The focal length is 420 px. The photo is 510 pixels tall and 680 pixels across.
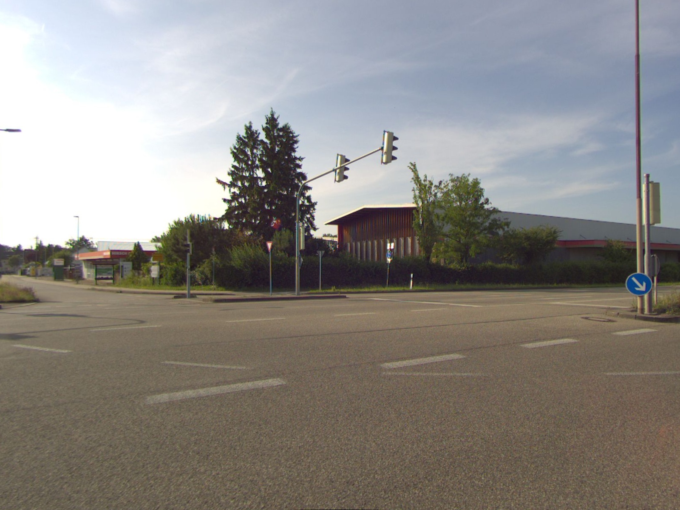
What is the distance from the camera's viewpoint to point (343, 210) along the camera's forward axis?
65254 millimetres

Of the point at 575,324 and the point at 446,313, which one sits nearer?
the point at 575,324

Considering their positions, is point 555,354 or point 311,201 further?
point 311,201

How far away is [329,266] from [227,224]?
40.8ft

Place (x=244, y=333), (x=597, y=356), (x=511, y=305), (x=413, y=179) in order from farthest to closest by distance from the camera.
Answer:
(x=413, y=179)
(x=511, y=305)
(x=244, y=333)
(x=597, y=356)

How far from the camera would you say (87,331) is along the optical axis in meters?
8.27

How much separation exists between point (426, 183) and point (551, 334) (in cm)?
3171

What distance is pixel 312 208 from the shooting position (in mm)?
43960

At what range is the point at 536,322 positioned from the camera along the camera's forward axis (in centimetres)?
942

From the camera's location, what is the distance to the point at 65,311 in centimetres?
1272

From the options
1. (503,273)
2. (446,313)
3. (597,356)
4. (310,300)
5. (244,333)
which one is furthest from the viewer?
(503,273)

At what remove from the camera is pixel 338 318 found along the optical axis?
32.7ft

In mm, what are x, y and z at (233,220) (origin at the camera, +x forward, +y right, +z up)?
(39793, -10165, 3153)

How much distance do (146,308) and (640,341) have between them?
1326cm

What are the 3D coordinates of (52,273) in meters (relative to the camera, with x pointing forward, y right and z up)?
(73.70, -50.52, -3.05)

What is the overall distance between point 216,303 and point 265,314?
5.28 meters

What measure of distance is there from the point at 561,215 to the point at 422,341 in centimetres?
6586

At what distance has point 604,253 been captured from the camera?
58.4 m

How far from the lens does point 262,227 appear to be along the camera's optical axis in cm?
3818

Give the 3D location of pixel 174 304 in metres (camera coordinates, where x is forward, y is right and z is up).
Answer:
(15.40, -6.11, -1.75)

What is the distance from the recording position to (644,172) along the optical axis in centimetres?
1169

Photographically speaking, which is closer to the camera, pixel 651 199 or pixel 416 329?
pixel 416 329

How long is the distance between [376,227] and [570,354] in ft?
189
